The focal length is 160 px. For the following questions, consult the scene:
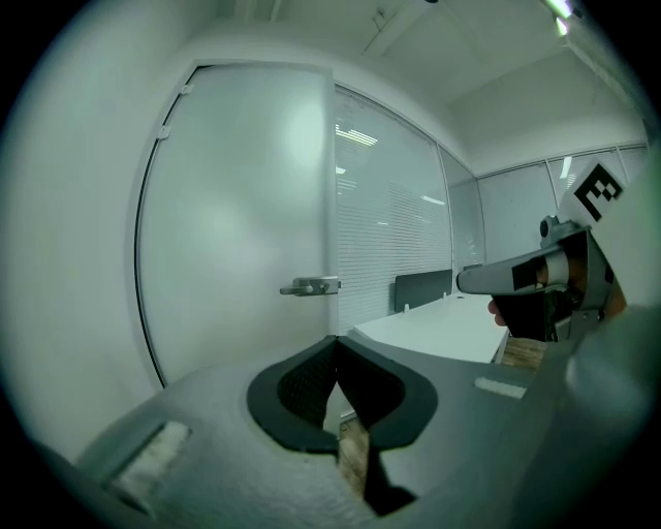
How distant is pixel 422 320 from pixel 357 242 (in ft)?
1.841

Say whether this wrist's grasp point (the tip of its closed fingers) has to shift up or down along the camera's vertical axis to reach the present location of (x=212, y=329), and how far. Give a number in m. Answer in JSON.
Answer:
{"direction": "down", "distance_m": 0.224}

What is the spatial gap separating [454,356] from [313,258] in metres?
0.684

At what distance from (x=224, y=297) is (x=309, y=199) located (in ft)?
1.843

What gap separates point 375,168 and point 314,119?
18.18 inches

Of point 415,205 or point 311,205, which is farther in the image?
point 415,205

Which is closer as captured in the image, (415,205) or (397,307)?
(397,307)

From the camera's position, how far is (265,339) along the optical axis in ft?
2.016

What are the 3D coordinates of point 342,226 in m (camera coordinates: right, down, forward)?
(0.048, -0.176, 0.766)

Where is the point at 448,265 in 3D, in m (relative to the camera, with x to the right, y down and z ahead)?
(1.049, 0.028, 1.220)

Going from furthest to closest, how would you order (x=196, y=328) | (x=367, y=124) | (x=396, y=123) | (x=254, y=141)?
(x=396, y=123), (x=367, y=124), (x=254, y=141), (x=196, y=328)

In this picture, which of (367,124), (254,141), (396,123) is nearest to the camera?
(254,141)

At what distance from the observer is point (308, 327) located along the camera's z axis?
700 millimetres

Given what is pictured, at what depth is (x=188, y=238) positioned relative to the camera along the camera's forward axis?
48.1 centimetres

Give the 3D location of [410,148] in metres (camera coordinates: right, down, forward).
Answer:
(0.635, -0.930, 1.028)

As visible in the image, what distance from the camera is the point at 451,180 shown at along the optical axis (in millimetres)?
1302

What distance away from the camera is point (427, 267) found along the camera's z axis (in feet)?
3.534

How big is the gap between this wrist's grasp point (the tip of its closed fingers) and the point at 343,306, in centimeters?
68.9

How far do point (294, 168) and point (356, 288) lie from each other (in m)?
0.674

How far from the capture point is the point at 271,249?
62.9 centimetres

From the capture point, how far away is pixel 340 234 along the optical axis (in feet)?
2.500

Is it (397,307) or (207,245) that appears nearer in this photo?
(207,245)

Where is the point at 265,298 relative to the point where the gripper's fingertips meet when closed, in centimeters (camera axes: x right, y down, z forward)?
(-29.0, 10.0, 51.0)

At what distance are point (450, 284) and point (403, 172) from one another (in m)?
1.013

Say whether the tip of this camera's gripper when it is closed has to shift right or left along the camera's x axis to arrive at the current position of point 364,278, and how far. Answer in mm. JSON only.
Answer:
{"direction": "right", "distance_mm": 162}

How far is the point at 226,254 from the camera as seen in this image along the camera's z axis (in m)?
0.551

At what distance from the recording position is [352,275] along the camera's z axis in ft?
2.616
